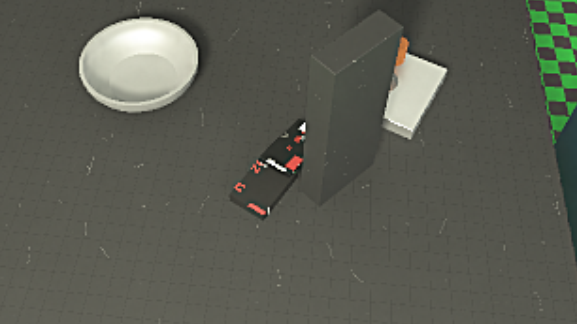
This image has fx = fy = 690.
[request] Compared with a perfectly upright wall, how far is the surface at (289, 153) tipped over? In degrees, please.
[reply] 79°
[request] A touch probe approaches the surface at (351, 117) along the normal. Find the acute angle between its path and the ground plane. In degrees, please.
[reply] 0°
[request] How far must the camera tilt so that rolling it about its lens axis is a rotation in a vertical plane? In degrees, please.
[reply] 56°
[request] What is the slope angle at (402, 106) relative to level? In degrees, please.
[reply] 0°
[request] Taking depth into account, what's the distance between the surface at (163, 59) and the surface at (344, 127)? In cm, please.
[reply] 32.9 cm
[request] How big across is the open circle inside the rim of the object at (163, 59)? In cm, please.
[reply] 14.3 cm
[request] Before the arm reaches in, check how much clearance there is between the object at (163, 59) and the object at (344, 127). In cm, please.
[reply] 18.9 cm
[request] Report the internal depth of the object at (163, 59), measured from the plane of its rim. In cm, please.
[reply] 3.5 cm
